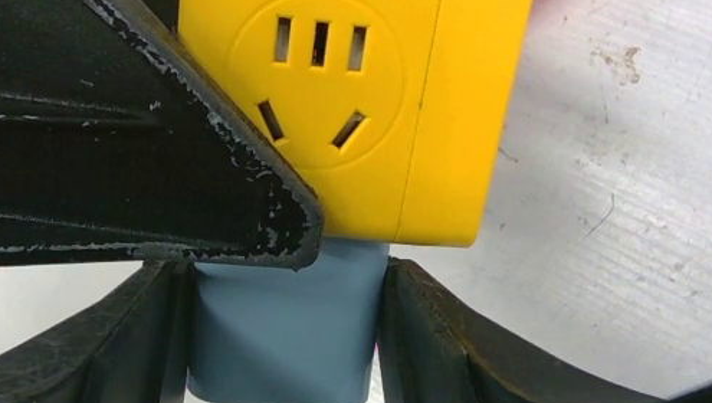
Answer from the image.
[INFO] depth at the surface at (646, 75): 25.5 cm.
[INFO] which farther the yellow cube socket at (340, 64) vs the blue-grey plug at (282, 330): The blue-grey plug.
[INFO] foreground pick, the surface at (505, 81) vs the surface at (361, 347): The surface at (505, 81).
